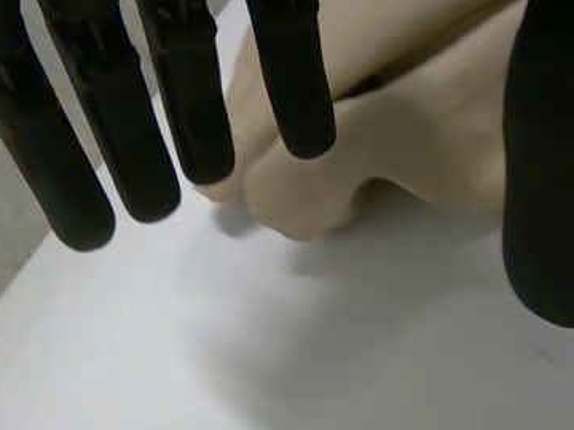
The camera is separated from point (499, 381) by 15.0 centimetres.
The Euclidean distance from point (283, 418) to point (501, 290) measures 7.7 centimetres.
The depth of point (501, 290) is 16.9 centimetres.
